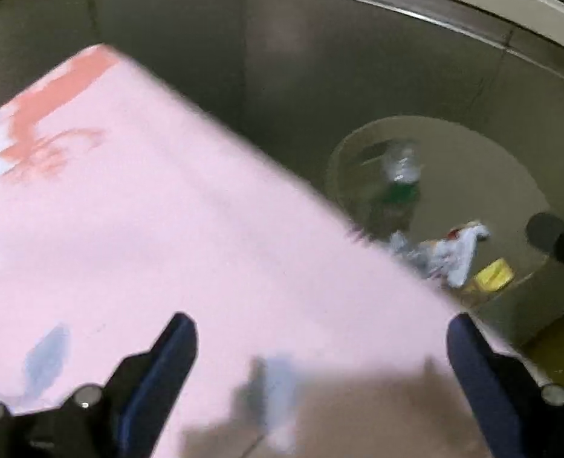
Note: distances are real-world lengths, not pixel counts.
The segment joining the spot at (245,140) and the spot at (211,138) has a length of 420 mm.
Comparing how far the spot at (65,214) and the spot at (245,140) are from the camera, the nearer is the spot at (65,214).
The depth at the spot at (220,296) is 206 mm.
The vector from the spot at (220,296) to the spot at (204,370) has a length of 43 mm.
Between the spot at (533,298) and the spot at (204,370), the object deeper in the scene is the spot at (533,298).
